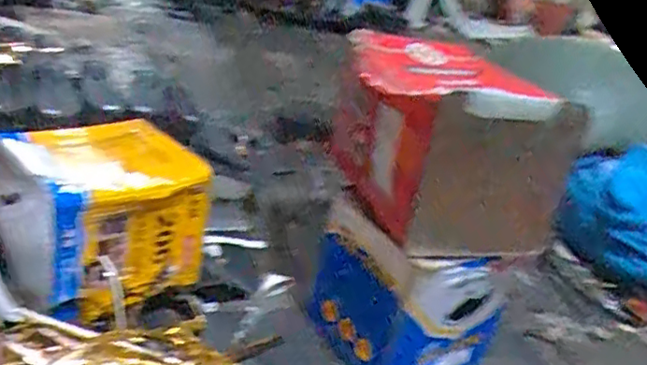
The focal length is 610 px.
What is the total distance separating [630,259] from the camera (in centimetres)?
128.9

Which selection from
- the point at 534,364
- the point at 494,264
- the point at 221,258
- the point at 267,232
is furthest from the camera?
the point at 267,232

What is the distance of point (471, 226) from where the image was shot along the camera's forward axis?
2.867ft

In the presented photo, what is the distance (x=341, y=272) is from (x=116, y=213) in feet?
1.120

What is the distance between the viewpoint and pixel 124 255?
900 mm

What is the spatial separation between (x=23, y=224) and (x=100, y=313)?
17.8cm

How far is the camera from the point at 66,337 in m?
0.814

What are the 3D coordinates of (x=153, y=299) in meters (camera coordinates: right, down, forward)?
(-0.267, 0.183, 0.957)

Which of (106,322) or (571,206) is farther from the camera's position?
(571,206)

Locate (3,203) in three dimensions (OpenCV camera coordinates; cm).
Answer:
(-48.3, 3.2, 91.6)

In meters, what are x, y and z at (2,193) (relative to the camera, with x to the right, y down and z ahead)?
(-0.482, 0.016, 0.911)

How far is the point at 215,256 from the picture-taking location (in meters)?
1.141

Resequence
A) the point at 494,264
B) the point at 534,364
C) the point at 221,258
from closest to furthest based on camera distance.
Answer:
1. the point at 494,264
2. the point at 534,364
3. the point at 221,258

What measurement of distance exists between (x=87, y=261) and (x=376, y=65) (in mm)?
525

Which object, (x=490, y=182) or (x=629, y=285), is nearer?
(x=490, y=182)

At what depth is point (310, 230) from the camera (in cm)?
126.4

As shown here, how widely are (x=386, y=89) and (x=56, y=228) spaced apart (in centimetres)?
52.3

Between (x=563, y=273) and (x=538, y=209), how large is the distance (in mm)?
515

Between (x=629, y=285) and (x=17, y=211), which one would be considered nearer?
(x=17, y=211)

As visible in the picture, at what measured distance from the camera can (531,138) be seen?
806mm

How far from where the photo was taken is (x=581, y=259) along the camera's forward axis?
1.325m

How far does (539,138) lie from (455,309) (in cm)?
27.9

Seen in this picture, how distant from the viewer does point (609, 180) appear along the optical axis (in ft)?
4.517
